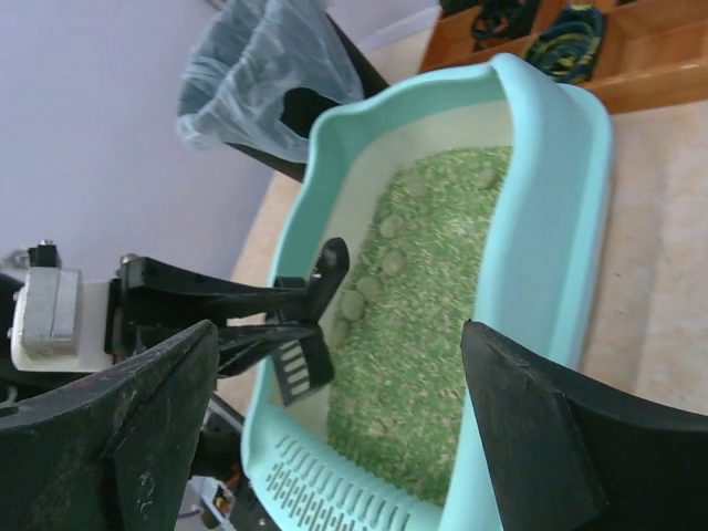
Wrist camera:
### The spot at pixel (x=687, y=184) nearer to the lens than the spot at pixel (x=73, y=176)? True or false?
True.

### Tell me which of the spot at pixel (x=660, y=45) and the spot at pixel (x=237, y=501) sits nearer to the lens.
spot at pixel (x=660, y=45)

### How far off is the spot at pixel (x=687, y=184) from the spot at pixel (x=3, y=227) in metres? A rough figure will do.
0.92

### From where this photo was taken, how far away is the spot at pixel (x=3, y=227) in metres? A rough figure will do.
0.70

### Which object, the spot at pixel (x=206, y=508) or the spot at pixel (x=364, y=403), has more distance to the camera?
spot at pixel (x=206, y=508)

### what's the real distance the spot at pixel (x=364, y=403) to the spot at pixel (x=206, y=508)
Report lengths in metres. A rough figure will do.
0.36

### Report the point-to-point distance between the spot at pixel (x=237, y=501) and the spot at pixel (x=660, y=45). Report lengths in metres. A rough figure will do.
0.74

